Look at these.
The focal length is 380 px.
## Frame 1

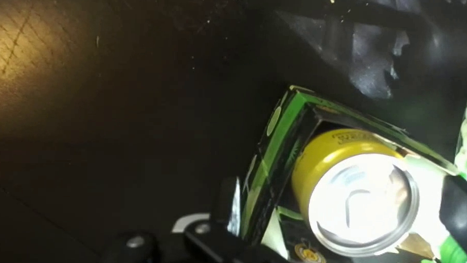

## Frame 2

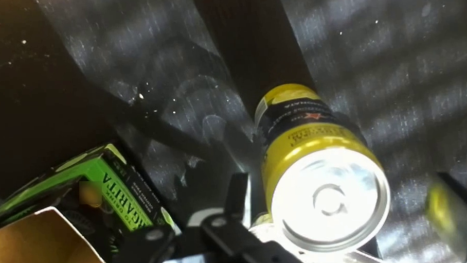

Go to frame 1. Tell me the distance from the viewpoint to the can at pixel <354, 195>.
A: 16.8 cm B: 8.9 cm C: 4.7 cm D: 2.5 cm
A
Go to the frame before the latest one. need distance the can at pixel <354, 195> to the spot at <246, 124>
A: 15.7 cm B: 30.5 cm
A
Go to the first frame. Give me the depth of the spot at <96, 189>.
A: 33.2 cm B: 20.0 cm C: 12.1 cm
A
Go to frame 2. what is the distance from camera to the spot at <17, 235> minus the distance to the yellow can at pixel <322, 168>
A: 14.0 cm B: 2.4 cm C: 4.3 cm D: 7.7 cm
D
